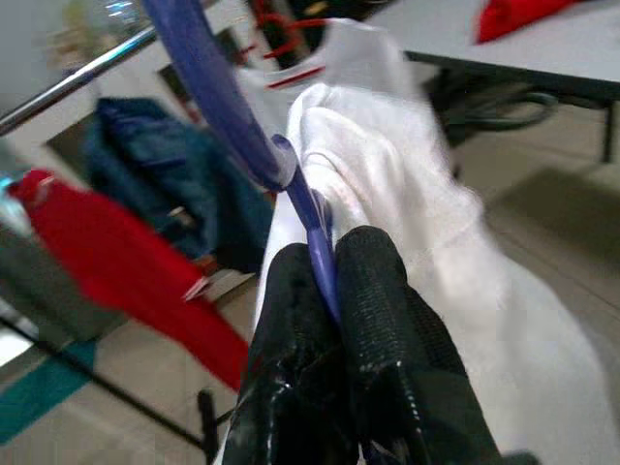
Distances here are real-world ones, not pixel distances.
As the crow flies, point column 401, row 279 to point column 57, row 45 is 117.4 cm.
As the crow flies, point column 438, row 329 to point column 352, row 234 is 2.8 cm.
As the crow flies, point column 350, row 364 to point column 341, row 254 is 2.5 cm.
